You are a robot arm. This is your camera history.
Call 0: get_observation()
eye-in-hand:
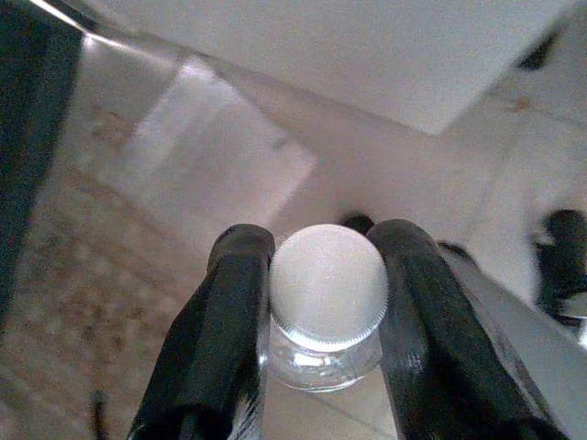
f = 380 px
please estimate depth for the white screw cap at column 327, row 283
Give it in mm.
80 millimetres
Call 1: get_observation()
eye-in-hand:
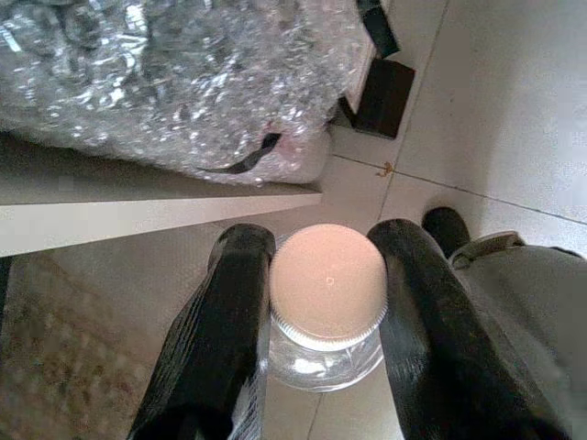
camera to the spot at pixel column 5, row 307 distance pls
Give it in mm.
910 millimetres
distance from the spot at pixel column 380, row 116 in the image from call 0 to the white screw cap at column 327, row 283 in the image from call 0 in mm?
575 millimetres
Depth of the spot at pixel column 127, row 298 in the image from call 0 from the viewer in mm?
726 millimetres
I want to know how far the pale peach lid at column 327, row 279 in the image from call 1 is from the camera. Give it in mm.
81 millimetres
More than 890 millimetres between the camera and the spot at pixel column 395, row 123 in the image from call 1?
No
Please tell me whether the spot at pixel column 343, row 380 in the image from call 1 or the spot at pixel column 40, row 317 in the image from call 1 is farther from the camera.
The spot at pixel column 40, row 317 in the image from call 1
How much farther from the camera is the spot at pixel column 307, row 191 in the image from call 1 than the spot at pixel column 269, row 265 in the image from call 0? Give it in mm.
521 millimetres
